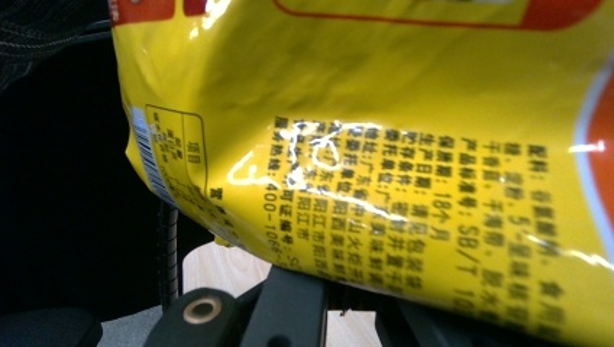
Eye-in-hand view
What distance separates the spot at pixel [348, 119] from the camera?
[A] 64 millimetres
[B] 45 millimetres
[C] 32 millimetres
[D] 23 millimetres
Answer:
A
I'd like the distance from the camera to the spot at pixel [286, 197].
[A] 34 millimetres
[B] 19 millimetres
[C] 61 millimetres
[D] 110 millimetres
Answer:
C
Range to the spot at pixel [355, 110]?
[A] 185 millimetres
[B] 108 millimetres
[C] 37 millimetres
[D] 63 millimetres
Answer:
D
please estimate depth for the spot at pixel [286, 291]
[A] 278 millimetres
[B] 64 millimetres
[C] 134 millimetres
Answer:
B
What's the camera's distance to the spot at pixel [304, 123]?
[A] 33 millimetres
[B] 46 millimetres
[C] 65 millimetres
[D] 91 millimetres
Answer:
C
Distance from the spot at pixel [262, 90] to the spot at pixel [355, 110]? (in mm) Roughly is fine.
Answer:
19 millimetres
